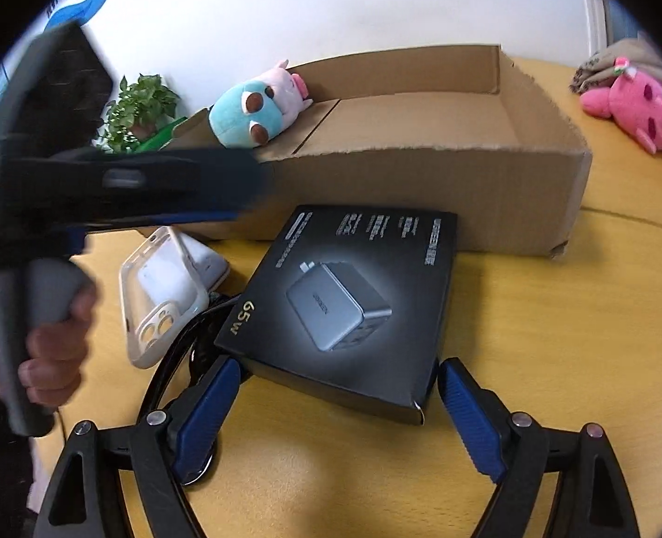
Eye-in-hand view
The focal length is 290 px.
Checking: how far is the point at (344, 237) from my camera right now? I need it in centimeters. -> About 14.3 cm
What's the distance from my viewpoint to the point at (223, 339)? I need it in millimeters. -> About 123 mm
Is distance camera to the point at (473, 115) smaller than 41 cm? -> Yes
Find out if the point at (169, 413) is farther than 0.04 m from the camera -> Yes
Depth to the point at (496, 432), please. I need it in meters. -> About 0.062 m
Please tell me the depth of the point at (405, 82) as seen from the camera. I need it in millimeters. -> About 354 mm
